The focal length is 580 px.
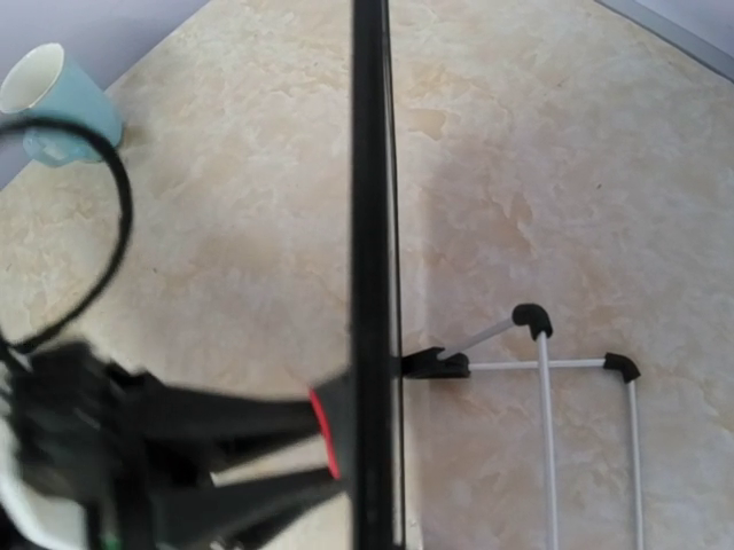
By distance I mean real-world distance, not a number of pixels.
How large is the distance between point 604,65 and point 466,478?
0.340m

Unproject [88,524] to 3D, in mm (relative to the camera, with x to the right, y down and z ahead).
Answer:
(-93, 85, 179)

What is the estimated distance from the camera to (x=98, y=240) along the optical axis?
53.4cm

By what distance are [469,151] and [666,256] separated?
168mm

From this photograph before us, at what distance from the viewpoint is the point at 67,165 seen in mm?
592

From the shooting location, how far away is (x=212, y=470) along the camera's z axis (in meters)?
0.241

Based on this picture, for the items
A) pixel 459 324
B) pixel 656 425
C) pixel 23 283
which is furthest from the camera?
pixel 23 283

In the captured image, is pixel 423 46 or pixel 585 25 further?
pixel 423 46

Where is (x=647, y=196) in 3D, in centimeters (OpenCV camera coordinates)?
(20.6, -5.6, 39.4)

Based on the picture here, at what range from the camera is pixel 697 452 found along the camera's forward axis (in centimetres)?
32.4

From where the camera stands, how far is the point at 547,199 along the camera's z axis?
0.416 m

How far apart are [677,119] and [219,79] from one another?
424mm

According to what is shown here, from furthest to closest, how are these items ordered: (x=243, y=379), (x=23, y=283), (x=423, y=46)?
(x=23, y=283) > (x=423, y=46) > (x=243, y=379)

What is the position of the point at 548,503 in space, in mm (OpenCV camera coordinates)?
(117, 142, 340)

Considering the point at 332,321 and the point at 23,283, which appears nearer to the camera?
the point at 332,321

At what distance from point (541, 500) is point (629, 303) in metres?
0.142

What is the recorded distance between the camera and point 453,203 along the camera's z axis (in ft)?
1.434

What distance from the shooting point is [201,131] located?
21.49 inches

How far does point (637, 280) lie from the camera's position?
1.231ft

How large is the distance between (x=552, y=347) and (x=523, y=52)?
25.7cm

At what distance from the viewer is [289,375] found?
0.424 m

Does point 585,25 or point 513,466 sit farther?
point 585,25

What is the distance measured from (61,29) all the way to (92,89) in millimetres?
148
